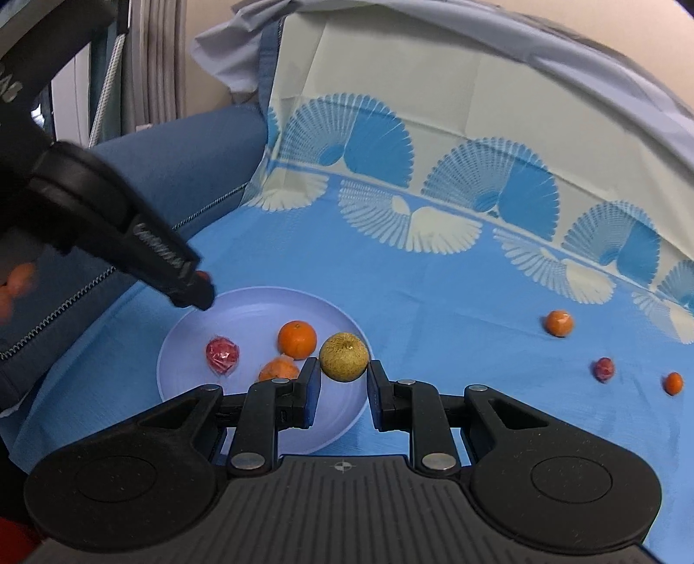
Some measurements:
Question: distance from camera to point 575,372? Reply in plain English.
Answer: 32.3 cm from the camera.

Question: Of point 402,100 and point 183,360, which one is farther from the camera? Reply in plain English.
Answer: Point 402,100 is farther.

Question: ok so point 266,449 and point 92,271, which one is further away from the camera in this shot
Reply in plain English.
Answer: It would be point 92,271.

Question: Of point 291,336 and point 296,28, which lies nearer to the camera? Reply in plain English.
Answer: Point 291,336 is closer.

Question: Quick check: how far is point 266,449 from point 291,336? Reply in plain English.
Answer: They're about 24.3 cm apart.

